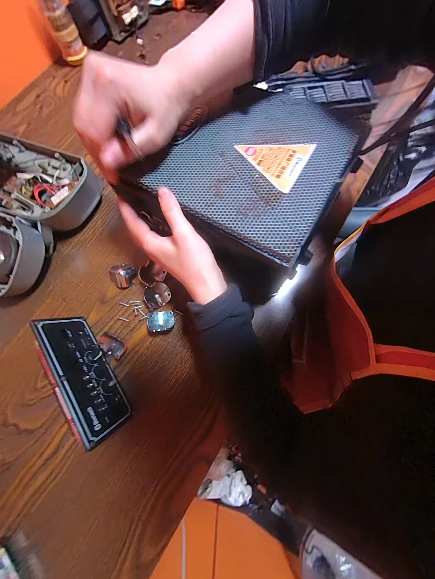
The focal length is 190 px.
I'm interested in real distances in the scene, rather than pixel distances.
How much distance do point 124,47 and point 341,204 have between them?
0.569m

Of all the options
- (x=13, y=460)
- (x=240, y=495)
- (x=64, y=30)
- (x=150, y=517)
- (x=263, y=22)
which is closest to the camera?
(x=263, y=22)

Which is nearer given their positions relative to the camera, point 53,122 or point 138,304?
point 138,304

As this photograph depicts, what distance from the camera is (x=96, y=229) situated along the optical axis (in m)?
0.310

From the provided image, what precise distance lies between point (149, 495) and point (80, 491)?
0.264ft

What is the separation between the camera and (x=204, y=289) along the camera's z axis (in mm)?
185

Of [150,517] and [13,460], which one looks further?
[13,460]

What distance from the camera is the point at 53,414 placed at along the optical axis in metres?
0.242

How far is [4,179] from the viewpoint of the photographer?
315 mm

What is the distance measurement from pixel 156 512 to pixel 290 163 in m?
0.403

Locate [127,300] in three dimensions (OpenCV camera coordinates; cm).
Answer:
(-13.1, 1.5, 27.9)

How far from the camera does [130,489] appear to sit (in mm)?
216

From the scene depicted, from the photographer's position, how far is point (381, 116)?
340 mm

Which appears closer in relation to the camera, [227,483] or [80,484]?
[80,484]

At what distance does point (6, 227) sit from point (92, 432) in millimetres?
297

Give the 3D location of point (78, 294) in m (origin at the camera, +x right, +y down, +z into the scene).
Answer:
(-0.207, 0.007, 0.284)

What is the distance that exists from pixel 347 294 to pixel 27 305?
1.377ft

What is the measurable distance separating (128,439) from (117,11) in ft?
2.496

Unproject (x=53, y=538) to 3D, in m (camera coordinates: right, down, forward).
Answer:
(-0.177, 0.270, 0.206)

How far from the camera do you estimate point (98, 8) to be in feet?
1.199

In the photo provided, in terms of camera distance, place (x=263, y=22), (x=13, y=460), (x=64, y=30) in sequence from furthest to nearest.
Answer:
1. (x=64, y=30)
2. (x=13, y=460)
3. (x=263, y=22)

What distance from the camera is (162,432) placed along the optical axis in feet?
0.756

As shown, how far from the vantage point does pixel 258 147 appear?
20.8 cm
